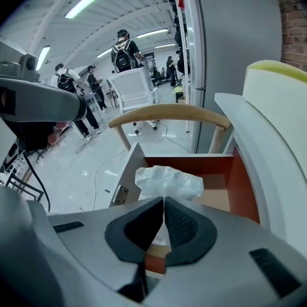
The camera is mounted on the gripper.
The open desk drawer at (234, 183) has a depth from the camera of 183 mm.
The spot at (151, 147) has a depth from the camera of 1200 mm.
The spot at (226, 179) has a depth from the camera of 237 mm.
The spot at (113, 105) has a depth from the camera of 2997 mm.
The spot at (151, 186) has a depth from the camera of 117 mm.
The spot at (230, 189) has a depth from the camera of 206 mm.
